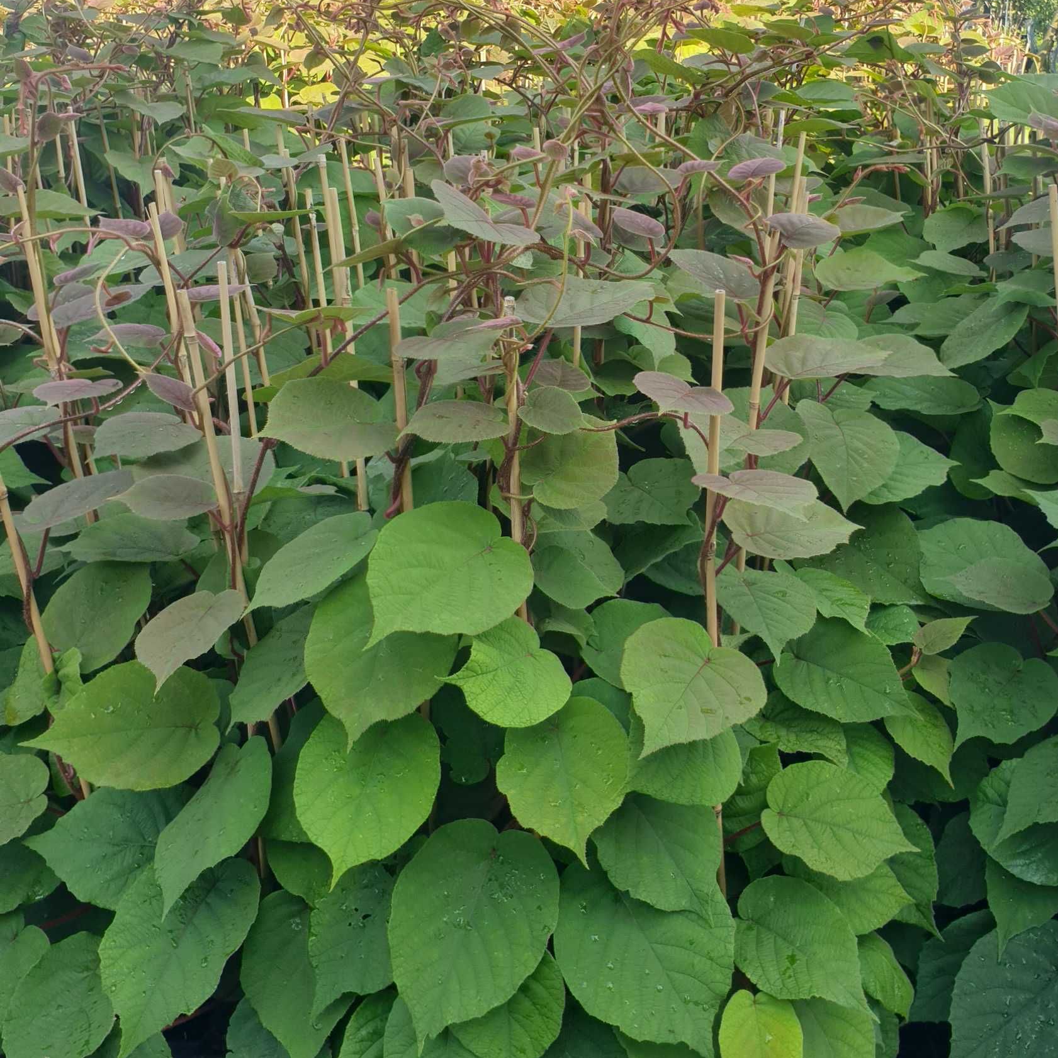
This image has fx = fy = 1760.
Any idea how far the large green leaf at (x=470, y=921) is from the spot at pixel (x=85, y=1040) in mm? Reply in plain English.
Taking depth into account, the large green leaf at (x=470, y=921) and the spot at pixel (x=85, y=1040) are 270 mm apart.
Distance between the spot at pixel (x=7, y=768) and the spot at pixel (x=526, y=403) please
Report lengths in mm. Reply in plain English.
Measured in 3D, the distance from the spot at pixel (x=7, y=768) to the spot at pixel (x=526, y=403) is 426 mm.
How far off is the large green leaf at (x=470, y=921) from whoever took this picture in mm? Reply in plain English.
The large green leaf at (x=470, y=921) appears at a camera distance of 1044 mm.
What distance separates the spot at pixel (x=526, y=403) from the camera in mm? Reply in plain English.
The spot at pixel (x=526, y=403) is at a depth of 1049 mm.
